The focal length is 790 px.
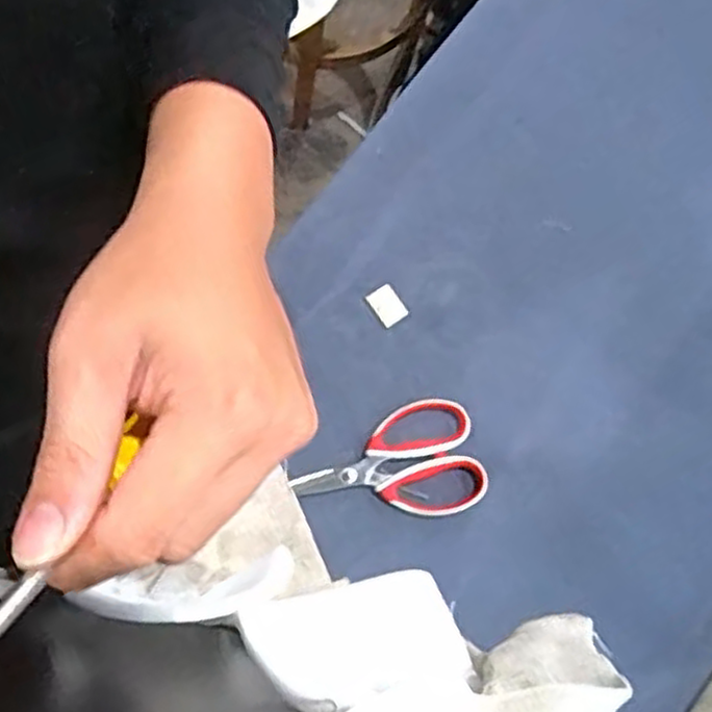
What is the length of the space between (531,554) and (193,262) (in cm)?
49.8

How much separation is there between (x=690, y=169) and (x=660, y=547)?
15.83 inches

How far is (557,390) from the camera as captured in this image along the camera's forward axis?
2.433 ft

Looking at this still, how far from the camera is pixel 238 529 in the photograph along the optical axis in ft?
2.173

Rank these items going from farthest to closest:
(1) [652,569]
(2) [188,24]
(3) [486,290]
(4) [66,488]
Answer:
(3) [486,290]
(1) [652,569]
(2) [188,24]
(4) [66,488]

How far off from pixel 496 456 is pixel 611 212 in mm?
292

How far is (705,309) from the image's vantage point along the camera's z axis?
2.598 feet

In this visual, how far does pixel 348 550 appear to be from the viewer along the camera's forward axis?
663 mm

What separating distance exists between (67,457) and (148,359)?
38 millimetres

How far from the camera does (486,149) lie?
83.9 cm

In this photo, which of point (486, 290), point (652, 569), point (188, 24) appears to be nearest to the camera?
point (188, 24)

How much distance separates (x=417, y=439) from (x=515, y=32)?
475 millimetres

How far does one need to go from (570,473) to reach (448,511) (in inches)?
4.61

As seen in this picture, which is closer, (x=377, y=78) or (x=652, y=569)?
(x=652, y=569)

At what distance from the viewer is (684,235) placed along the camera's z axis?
0.832 metres

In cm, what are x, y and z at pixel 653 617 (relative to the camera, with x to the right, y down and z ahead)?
(24.0, 21.4, 66.7)

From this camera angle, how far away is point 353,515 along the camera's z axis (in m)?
0.675

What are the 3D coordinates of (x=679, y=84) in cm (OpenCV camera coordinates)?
(34.2, -28.9, 90.0)

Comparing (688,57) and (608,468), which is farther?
(688,57)

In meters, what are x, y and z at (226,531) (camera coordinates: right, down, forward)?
(-0.110, 0.149, 0.660)

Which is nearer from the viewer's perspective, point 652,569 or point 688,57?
point 652,569

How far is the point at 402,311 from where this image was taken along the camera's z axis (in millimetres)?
744

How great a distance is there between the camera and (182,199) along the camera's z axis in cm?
27.2
